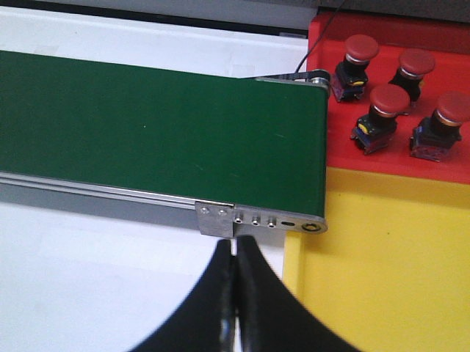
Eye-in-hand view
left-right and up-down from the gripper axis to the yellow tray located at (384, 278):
5 in right, 6 in down
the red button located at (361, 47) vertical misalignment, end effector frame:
2 in up
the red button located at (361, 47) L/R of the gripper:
right
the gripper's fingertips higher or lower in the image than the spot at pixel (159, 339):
higher
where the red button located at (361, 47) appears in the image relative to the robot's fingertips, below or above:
above
